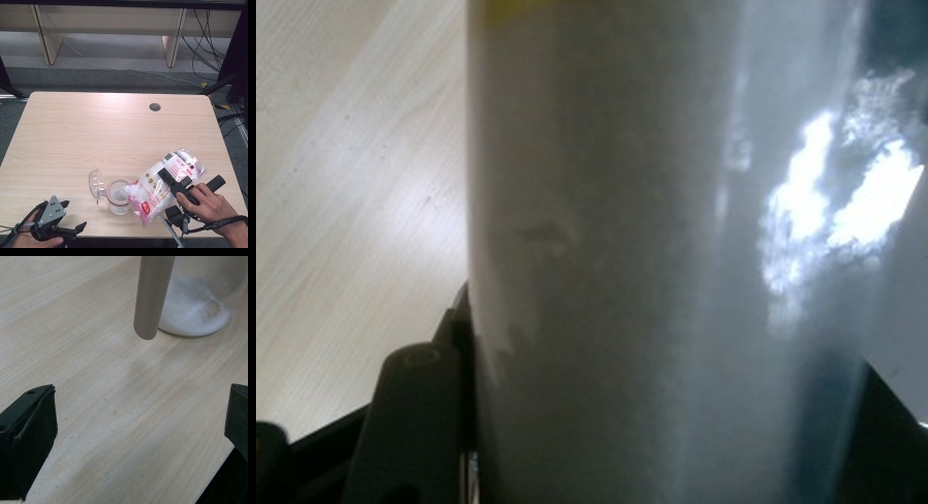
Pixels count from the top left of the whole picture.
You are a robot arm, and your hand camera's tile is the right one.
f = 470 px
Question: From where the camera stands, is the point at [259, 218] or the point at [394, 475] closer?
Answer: The point at [394, 475] sits closer.

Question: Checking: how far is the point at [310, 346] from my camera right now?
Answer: It's 281 millimeters away.

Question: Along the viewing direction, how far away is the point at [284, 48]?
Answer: 167 millimeters.

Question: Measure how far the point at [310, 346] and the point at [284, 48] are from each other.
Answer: I get 189 millimeters.

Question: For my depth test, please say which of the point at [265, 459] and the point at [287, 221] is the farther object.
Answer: I'd go with the point at [287, 221].

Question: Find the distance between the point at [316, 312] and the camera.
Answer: I'd say 270 millimeters.

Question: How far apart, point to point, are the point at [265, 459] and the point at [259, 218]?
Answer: Just about 181 millimeters.

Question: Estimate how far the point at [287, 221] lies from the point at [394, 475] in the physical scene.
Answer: About 206 millimeters apart.

